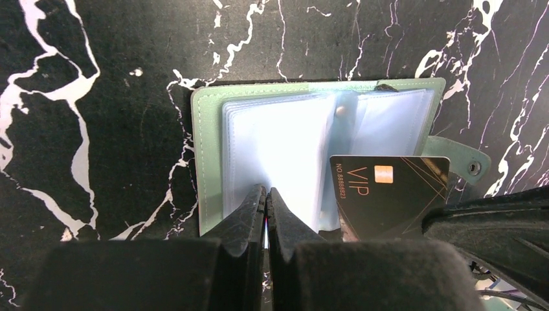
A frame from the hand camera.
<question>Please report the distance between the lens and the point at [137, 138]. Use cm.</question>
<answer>12.1 centimetres or so.</answer>
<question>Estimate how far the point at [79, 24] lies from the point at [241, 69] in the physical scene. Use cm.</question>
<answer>That's roughly 6.1 centimetres.</answer>
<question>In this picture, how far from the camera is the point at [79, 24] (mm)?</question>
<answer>96 millimetres, roughly.</answer>
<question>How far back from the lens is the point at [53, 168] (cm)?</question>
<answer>Somewhere near 11.3 centimetres.</answer>
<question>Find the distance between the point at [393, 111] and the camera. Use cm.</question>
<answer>The depth is 17.0 centimetres.</answer>
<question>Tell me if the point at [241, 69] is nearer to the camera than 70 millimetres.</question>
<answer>No</answer>
